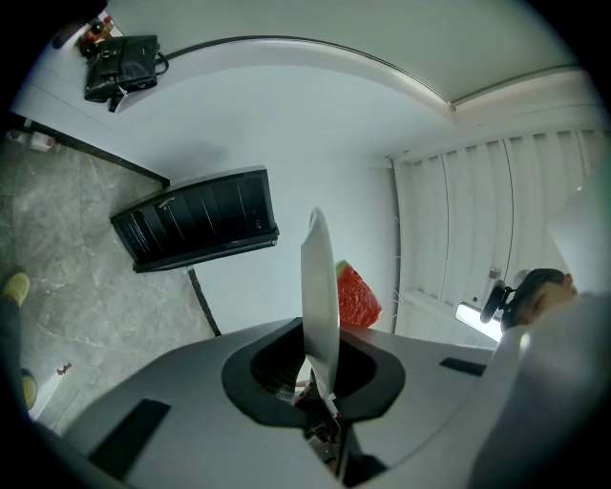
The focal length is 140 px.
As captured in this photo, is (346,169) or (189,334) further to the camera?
(346,169)

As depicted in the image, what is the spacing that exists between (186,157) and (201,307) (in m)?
1.538

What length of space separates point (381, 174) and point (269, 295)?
80.82 inches

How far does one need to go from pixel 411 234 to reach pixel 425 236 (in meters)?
0.187

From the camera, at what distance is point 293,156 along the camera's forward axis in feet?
4.425

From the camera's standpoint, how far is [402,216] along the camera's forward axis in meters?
1.739

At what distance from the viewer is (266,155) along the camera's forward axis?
3.975 feet

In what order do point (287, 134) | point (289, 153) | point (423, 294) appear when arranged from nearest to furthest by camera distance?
point (287, 134), point (289, 153), point (423, 294)

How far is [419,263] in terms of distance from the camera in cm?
175.1

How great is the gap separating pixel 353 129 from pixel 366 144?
381 millimetres

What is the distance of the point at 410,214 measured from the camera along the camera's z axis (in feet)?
5.583

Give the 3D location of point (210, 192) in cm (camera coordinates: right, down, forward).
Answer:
(-63.8, -34.8, 82.5)

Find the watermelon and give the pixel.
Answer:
(358, 297)

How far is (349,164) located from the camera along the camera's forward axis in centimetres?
153.5

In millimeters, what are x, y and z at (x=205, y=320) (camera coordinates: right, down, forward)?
(-1199, 903, 1396)

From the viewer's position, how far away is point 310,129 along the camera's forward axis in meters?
0.917

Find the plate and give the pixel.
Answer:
[320, 278]

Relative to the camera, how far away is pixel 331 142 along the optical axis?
3.849 ft

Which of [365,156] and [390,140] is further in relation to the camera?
[365,156]
